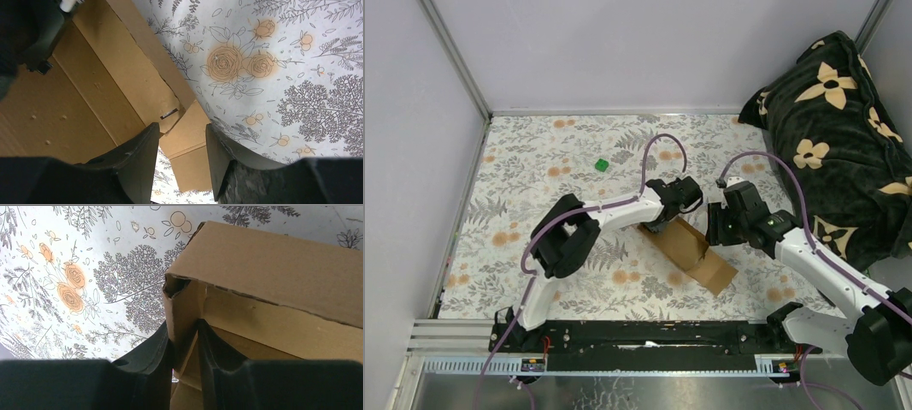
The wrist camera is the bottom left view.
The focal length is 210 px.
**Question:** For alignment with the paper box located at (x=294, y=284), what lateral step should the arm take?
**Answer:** Estimate: 0.040 metres to the right.

